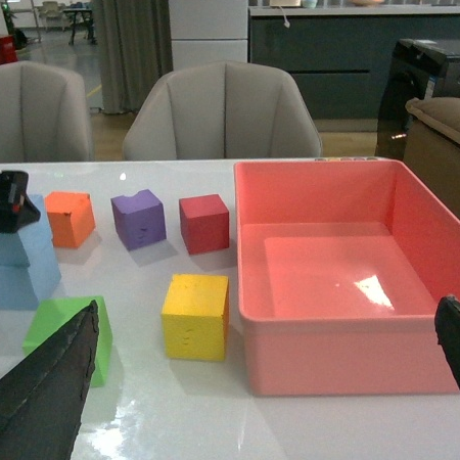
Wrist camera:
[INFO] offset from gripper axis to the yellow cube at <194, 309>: left: 1.2 inches, down: 7.9 inches
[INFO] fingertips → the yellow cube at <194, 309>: 11.7 inches
